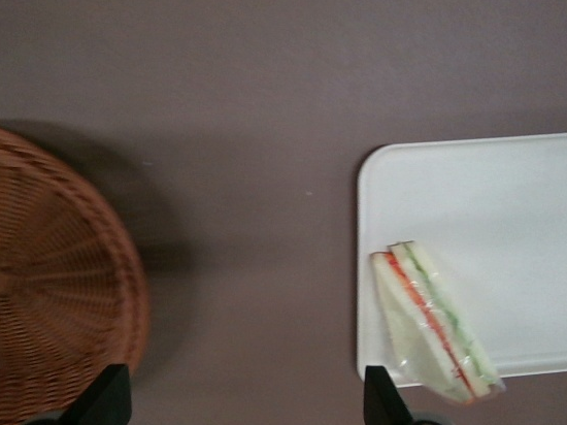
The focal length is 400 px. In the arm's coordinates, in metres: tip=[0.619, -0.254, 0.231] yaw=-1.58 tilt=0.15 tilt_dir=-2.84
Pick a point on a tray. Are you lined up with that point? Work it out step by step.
Tray: pixel (505, 196)
Where the gripper would land: (254, 225)
Error right in the picture ≈ 0.242 m
Error up in the picture ≈ 0.023 m
Picture right, in the arm's axes = (cos(yaw), sin(yaw)) = (cos(-1.58), sin(-1.58)) = (-0.009, -1.000)
Picture up, in the arm's axes = (-sin(yaw), cos(yaw)) = (1.000, -0.009)
Move = error right × picture right + error up × picture up = 0.242 × (-0.009, -1.000) + 0.023 × (1.000, -0.009) = (0.021, -0.242) m
Target = tip + move = (0.619, -0.254) + (0.021, -0.242) = (0.640, -0.496) m
Distance to move = √(0.021² + (-0.242)²) = 0.243 m
Lined up (within 0.02 m)? 0.243 ≥ 0.02, so no
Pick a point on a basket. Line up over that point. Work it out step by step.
Basket: pixel (19, 288)
Where the gripper would land: (254, 225)
Error right in the picture ≈ -0.222 m
Error up in the picture ≈ -0.051 m
Picture right, in the arm's axes = (cos(yaw), sin(yaw)) = (cos(-1.58), sin(-1.58)) = (-0.009, -1.000)
Picture up, in the arm's axes = (-sin(yaw), cos(yaw)) = (1.000, -0.009)
Move = error right × picture right + error up × picture up = -0.222 × (-0.009, -1.000) + (-0.051) × (1.000, -0.009) = (-0.049, 0.222) m
Target = tip + move = (0.619, -0.254) + (-0.049, 0.222) = (0.570, -0.032) m
Distance to move = √((-0.049)² + 0.222²) = 0.227 m
Lined up before the move (within 0.02 m)? 0.227 ≥ 0.02, so no
